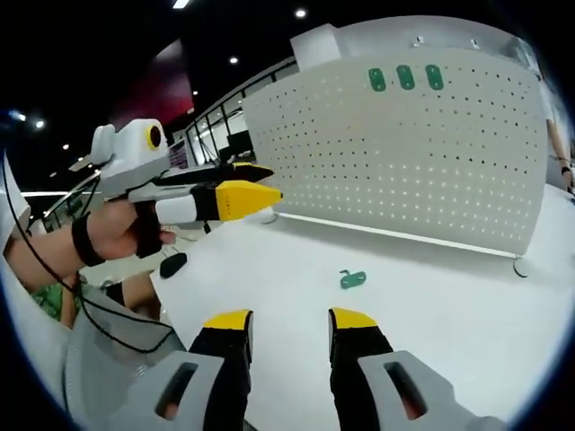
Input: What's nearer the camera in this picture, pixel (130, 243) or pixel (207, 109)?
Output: Pixel (130, 243).
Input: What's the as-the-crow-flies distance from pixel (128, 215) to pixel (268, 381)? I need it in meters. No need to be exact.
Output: 0.25 metres.
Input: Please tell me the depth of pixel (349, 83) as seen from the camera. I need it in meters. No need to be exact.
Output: 0.26 metres.
